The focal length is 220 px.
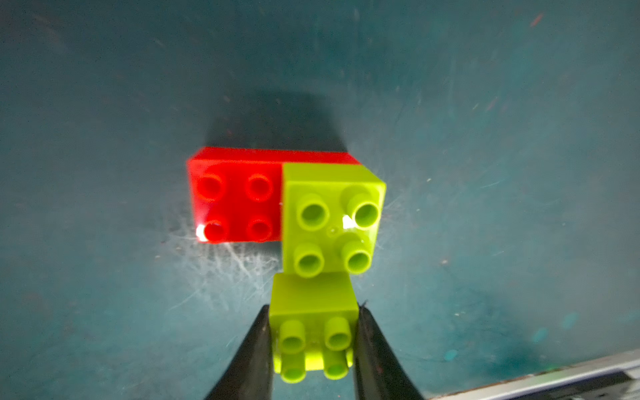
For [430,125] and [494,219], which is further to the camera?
[494,219]

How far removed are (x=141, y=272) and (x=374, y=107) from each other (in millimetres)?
127

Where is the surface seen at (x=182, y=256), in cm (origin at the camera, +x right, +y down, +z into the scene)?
(-6.3, 2.8, 10.5)

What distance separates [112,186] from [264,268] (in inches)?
2.84

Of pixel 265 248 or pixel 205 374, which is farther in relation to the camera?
pixel 205 374

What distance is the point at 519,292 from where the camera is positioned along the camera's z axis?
159 mm

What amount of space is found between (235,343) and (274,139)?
0.374ft

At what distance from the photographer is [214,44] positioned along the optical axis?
7.8cm

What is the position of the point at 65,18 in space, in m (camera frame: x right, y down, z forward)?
(-0.079, -0.051, 0.070)

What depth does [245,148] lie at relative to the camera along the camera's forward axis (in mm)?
93

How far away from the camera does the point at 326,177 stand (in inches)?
2.81

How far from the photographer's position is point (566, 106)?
11.1 centimetres

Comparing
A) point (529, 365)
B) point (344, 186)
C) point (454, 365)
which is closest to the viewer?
point (344, 186)

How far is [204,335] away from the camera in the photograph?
12.5 cm

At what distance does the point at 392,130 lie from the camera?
100 millimetres

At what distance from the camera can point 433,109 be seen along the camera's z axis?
100mm

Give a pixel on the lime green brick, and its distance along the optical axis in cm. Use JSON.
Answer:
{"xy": [312, 297], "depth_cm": 8.0}

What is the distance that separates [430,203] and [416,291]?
58 millimetres
